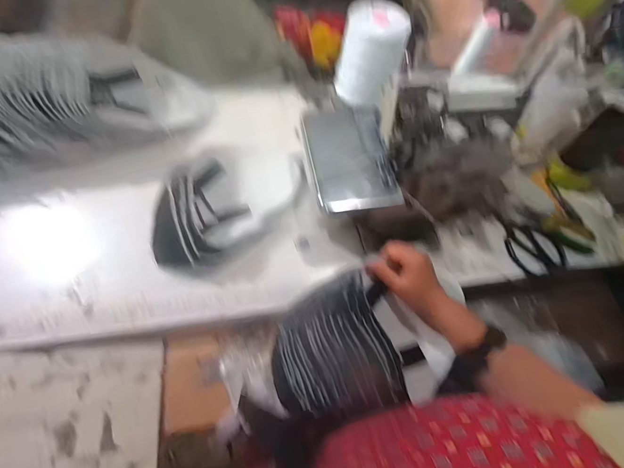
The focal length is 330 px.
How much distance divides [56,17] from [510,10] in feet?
7.691

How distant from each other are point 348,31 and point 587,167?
1.829ft

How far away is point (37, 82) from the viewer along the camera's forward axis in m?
0.509

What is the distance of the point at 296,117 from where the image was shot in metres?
0.710

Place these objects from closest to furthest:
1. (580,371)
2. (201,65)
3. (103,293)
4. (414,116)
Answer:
(414,116), (103,293), (580,371), (201,65)

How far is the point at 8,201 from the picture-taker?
22.11 inches

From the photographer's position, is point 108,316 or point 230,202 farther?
point 230,202

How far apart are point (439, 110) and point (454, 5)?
1559 mm

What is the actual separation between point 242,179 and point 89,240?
0.887 feet

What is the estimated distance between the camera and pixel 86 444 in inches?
16.58

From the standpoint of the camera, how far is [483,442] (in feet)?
0.805

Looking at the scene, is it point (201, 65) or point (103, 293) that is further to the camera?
point (201, 65)

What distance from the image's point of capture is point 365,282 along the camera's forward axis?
480 millimetres

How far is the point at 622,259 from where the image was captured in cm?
60.0

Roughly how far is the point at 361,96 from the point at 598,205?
1.710ft

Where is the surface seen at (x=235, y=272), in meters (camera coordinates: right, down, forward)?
(-0.121, 0.061, 0.521)

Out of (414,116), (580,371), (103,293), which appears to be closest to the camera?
(414,116)

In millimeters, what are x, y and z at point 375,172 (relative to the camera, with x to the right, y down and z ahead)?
(100, -96, 513)

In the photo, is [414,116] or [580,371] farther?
[580,371]

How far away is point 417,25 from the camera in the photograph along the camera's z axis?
1.193 m

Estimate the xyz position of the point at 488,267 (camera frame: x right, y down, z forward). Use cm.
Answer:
(30.7, 5.8, 57.0)

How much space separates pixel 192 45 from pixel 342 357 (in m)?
0.733

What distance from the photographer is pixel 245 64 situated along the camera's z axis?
30.03 inches
